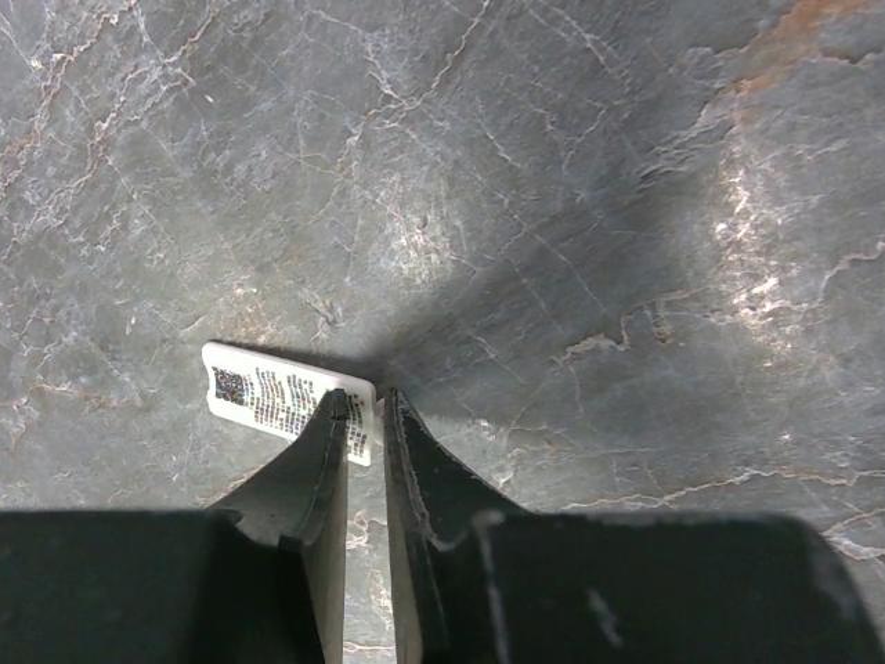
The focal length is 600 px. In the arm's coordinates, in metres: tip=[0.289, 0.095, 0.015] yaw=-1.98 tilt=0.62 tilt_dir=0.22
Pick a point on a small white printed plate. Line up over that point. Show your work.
Small white printed plate: at (267, 390)
Going straight down, the gripper lands at: (379, 389)
Error right in the picture: about -0.035 m
Error up in the picture: about -0.008 m
Picture right, in the arm's axes = (cos(yaw), sin(yaw)) = (cos(-1.98), sin(-1.98)) = (-0.398, -0.917)
Picture up, in the arm's axes = (-sin(yaw), cos(yaw)) = (0.917, -0.398)
Move = error right * picture right + error up * picture up = -0.035 * (-0.398, -0.917) + (-0.008) * (0.917, -0.398) = (0.007, 0.035) m
New position = tip + move = (0.289, 0.095) + (0.007, 0.035) = (0.296, 0.130) m
Length of the move = sqrt(0.007^2 + 0.035^2) = 0.036 m
Already lined up (within 0.02 m)? 0.036 >= 0.02, so no
